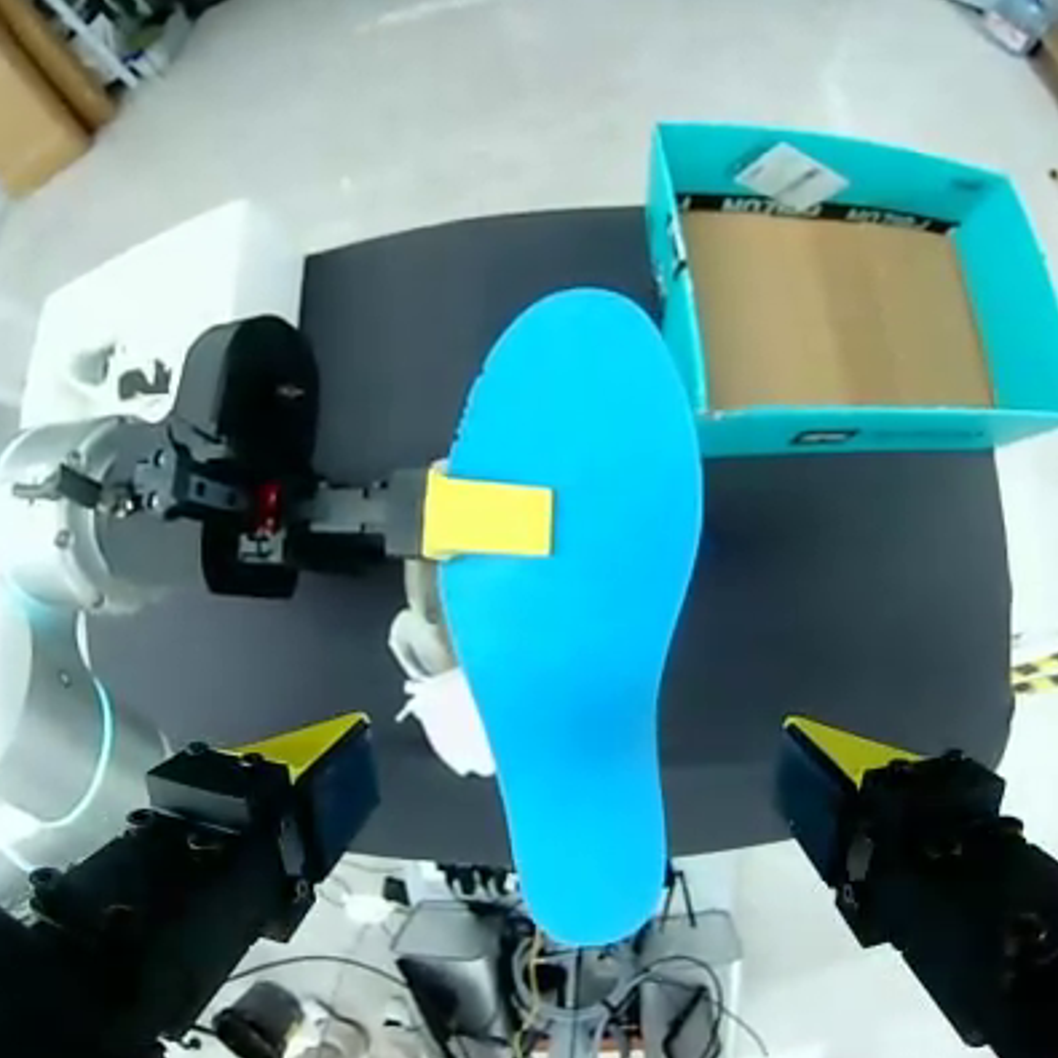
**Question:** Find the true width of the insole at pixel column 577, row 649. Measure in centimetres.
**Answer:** roughly 7.8 centimetres

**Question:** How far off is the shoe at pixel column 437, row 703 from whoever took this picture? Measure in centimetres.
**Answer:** roughly 47.1 centimetres

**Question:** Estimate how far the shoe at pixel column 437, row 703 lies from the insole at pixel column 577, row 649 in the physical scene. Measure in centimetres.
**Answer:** roughly 33.5 centimetres

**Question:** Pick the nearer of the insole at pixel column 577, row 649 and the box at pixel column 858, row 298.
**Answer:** the insole

